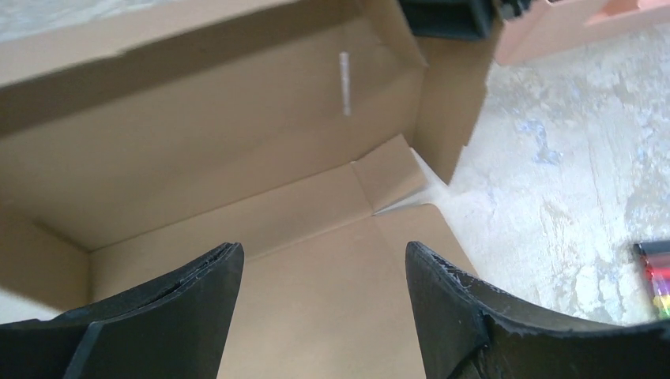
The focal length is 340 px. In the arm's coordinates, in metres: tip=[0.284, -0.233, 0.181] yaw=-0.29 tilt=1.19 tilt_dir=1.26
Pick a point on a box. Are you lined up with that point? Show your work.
Box: at (196, 110)
Spot straight below the gripper: (319, 286)
Gap right in the image ≈ -0.084 m
Gap up in the image ≈ 0.101 m
Image right, in the arm's axes = (cos(yaw), sin(yaw)) = (cos(-0.29), sin(-0.29)) = (0.958, -0.286)
Image up, in the arm's axes = (-sin(yaw), cos(yaw)) = (0.286, 0.958)
Move = gap right * image right + gap up * image up = -0.084 * (0.958, -0.286) + 0.101 * (0.286, 0.958) = (-0.052, 0.121) m
Goal = tip + move = (0.284, -0.233) + (-0.052, 0.121) = (0.232, -0.112) m
Length of the move = sqrt((-0.052)^2 + 0.121^2) = 0.132 m
Lined up (within 0.02 m)? 0.132 >= 0.02, so no
